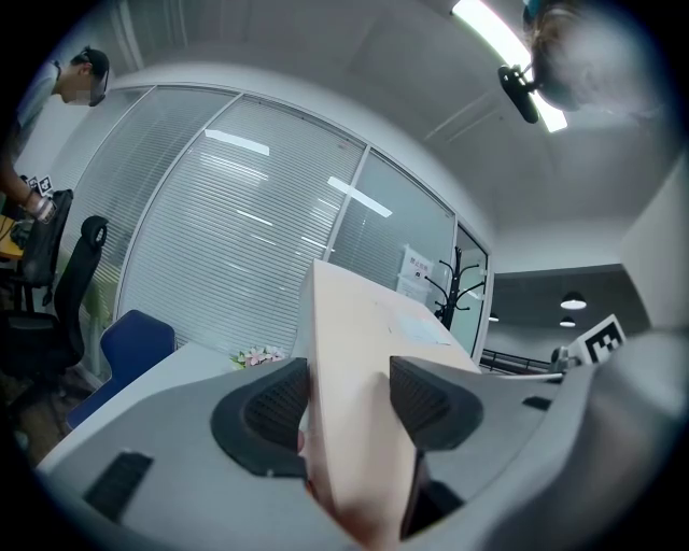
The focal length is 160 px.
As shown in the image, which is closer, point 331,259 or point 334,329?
point 334,329

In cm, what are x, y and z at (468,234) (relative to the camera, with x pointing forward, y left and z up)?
(156.0, -138.7, 47.4)

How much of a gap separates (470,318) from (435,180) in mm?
1513

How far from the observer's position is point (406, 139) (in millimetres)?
1278

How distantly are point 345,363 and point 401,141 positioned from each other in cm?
183.6

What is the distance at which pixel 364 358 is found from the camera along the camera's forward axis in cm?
10.7

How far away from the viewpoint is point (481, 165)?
5.476 feet

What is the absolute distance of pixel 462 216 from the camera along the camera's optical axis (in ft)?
4.860

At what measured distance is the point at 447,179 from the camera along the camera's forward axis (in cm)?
145.2

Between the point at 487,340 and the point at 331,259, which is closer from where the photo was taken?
the point at 331,259

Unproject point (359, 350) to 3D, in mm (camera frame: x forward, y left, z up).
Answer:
(110, -9, -54)

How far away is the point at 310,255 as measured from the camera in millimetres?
873

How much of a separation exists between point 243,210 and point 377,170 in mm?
968

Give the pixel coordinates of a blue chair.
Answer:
(135,345)

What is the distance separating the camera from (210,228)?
26.39 inches

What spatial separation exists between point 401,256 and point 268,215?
2.904ft

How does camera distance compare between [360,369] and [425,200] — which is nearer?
[360,369]

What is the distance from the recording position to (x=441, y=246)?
1.300 meters
